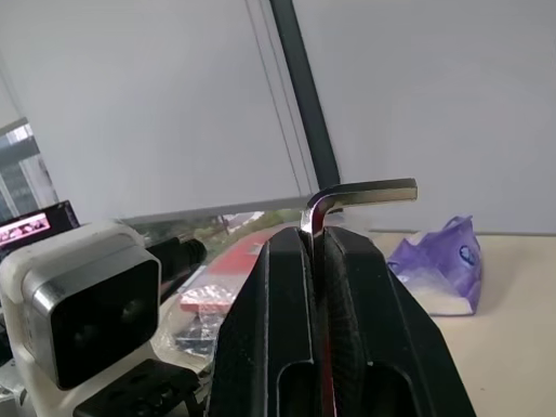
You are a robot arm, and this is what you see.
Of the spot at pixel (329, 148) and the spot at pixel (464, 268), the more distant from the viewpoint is the spot at pixel (329, 148).
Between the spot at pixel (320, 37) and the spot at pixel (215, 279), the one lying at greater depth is the spot at pixel (320, 37).
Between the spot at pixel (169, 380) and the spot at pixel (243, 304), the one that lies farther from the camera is the spot at pixel (169, 380).
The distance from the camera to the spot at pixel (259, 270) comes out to 8.1 centimetres.
